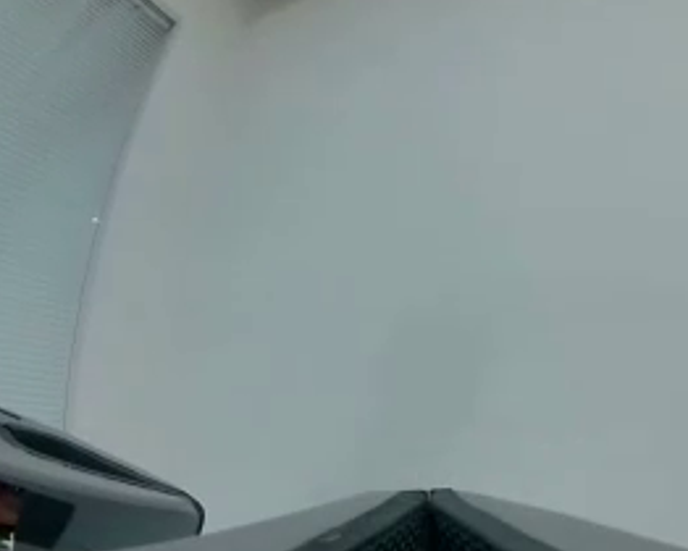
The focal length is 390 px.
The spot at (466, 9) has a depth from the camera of 1043 mm.
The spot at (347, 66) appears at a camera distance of 1213 mm.
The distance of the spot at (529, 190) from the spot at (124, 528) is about 880 mm.
